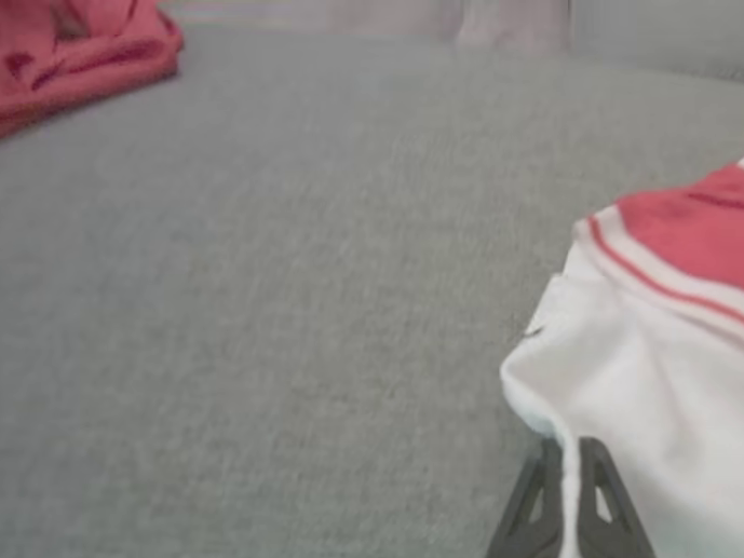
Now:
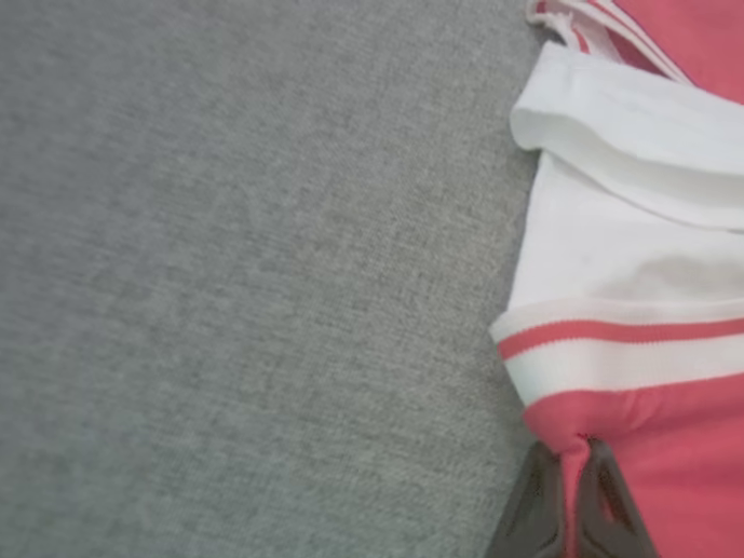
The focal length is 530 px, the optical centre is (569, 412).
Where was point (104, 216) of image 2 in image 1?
[15, 506]
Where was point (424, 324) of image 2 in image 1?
[308, 523]
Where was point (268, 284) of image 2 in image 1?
[158, 528]
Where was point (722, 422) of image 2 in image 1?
hidden
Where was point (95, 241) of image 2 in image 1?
[8, 531]
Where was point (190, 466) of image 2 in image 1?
out of view
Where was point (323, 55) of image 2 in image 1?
[203, 296]
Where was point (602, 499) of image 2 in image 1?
on the gripper
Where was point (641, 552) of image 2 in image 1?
on the gripper
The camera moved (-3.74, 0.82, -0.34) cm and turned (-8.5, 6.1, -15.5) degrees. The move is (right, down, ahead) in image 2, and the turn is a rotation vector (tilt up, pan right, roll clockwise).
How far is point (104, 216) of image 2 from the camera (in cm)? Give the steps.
In image 1: (15, 506)
Lens distortion: too large to triangulate
Depth: about 9.1 cm
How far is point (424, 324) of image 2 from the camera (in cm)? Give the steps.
In image 1: (308, 523)
Lens distortion: small
With the camera's turn undone = (308, 523) rotated by (8.5, -6.1, 15.5) degrees = (226, 363)
Parallax in x = 226 - 424 = -198 px
Pixels from centre = 226 - 569 = -343 px
Depth = (focal length * move right - pixels from centre * move ahead) / parallax = (530 * (-3.74) - (-343) * (-0.34)) / (-198) = (-1982.2 - 116.62) / (-198) = -2098.82 / (-198) = 10.6 cm
